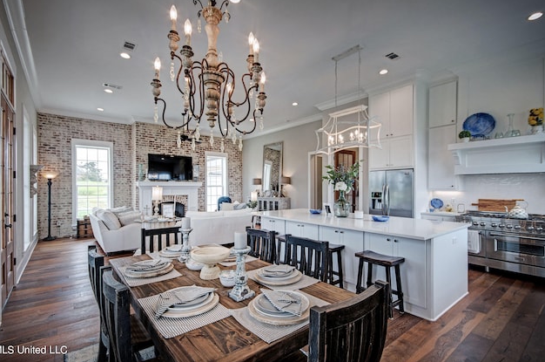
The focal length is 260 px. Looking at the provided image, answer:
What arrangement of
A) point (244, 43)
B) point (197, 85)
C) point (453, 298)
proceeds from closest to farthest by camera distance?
point (453, 298)
point (244, 43)
point (197, 85)

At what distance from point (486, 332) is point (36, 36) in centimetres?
602

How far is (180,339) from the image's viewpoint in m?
1.04

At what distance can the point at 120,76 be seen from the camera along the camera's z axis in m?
4.72

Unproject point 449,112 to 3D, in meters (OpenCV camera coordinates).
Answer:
(3.14, -1.20, 4.70)

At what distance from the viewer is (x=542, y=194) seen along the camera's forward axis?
12.9ft

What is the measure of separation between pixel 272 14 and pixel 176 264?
279 cm

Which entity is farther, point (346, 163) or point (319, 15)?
point (346, 163)

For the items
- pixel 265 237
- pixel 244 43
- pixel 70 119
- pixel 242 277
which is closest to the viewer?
pixel 242 277

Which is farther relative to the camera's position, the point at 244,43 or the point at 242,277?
the point at 244,43

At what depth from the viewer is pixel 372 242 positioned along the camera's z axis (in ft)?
9.69

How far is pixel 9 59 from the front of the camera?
10.2 feet

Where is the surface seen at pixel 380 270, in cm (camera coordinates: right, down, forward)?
(119, 99, 292)

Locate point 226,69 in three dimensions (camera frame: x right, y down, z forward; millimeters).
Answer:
(-393, -955, 2265)

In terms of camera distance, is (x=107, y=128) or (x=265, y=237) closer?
(x=265, y=237)

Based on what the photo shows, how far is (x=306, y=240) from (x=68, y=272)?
3997 mm

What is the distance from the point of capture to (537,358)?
2.03 metres

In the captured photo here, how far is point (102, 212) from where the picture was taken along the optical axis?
519cm

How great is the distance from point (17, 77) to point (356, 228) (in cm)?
510

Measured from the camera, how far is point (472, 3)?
112 inches

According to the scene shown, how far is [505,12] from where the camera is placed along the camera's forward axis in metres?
3.01

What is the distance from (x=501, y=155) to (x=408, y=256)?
2.91 m

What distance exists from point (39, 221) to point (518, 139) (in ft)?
32.3
